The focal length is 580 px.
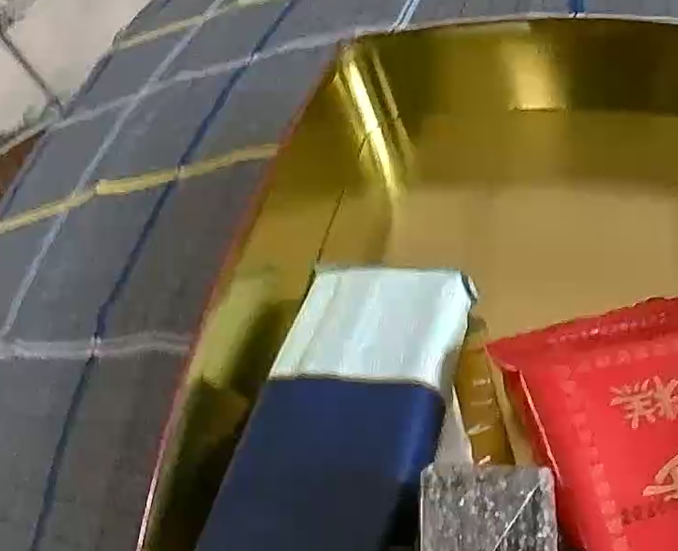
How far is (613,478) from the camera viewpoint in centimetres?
10.7

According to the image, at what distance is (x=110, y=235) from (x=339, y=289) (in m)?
0.184

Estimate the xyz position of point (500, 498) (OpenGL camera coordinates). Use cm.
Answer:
(3.0, -4.3, -10.1)

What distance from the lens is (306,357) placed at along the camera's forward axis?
0.167m

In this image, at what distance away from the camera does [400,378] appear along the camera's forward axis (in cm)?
15.1

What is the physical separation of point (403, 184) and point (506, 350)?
11.6 centimetres

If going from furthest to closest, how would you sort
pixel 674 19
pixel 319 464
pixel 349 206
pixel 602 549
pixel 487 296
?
1. pixel 674 19
2. pixel 349 206
3. pixel 487 296
4. pixel 319 464
5. pixel 602 549

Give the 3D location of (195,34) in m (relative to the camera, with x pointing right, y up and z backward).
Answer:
(-0.130, 0.207, -0.451)

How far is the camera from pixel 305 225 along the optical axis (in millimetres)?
212

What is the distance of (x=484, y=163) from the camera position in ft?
0.751

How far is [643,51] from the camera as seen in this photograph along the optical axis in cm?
19.2

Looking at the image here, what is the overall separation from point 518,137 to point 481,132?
0.055ft

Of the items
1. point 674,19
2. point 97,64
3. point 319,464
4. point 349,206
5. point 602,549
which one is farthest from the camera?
point 97,64

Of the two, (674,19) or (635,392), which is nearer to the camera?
(635,392)

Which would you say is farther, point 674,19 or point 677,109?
point 674,19

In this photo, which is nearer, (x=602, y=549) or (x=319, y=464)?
(x=602, y=549)

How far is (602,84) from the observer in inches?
8.33

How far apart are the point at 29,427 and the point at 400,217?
7.98 inches

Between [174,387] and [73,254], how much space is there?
0.480 feet

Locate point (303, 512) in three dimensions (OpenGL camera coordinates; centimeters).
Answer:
(-1.0, -5.5, -12.9)

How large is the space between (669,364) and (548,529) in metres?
0.054

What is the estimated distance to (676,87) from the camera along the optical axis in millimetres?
197

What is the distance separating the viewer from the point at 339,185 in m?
0.233
